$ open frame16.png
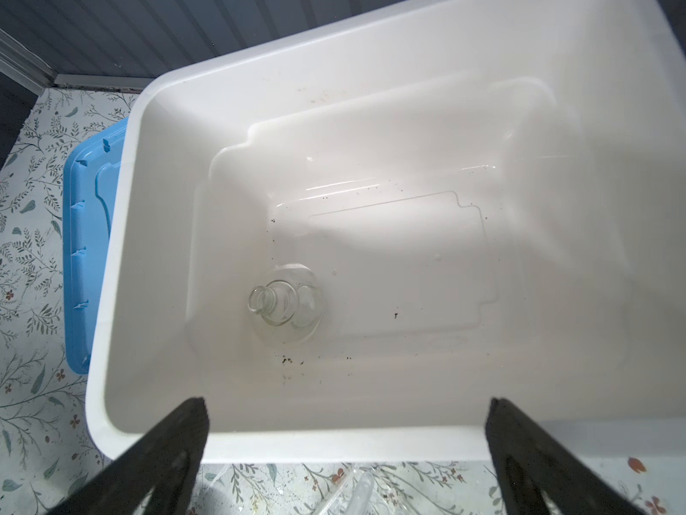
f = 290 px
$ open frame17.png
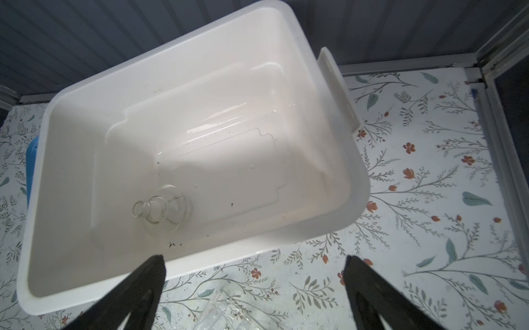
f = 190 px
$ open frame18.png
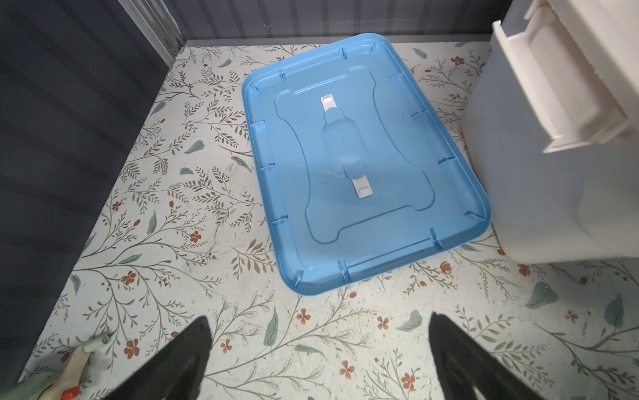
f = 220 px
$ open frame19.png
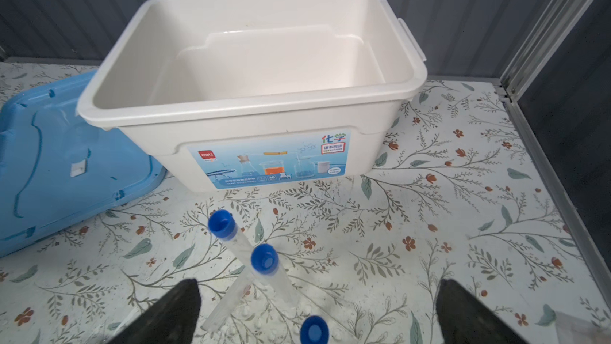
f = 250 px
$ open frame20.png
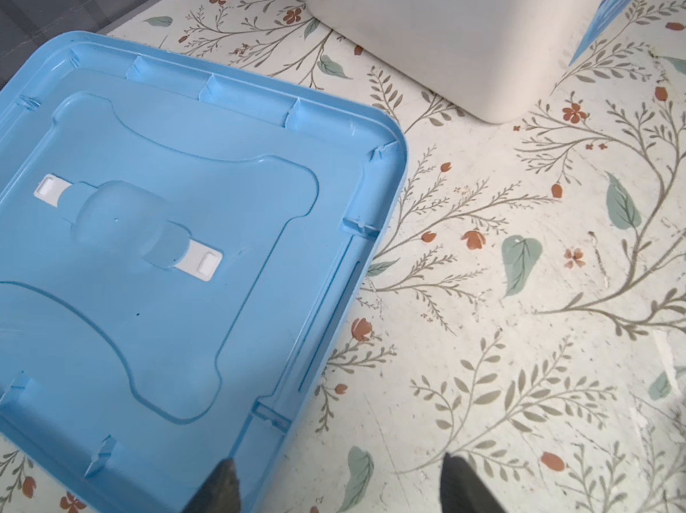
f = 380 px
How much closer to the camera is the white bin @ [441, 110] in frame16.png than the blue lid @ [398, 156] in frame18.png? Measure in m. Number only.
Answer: 0.044
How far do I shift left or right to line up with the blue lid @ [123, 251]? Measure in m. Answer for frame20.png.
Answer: left: 0.136
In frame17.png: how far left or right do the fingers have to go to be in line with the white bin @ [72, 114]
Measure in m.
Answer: left: 0.247
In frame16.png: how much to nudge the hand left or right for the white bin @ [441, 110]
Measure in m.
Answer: right: 0.084
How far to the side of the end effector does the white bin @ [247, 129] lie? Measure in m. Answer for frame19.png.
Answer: left: 0.067
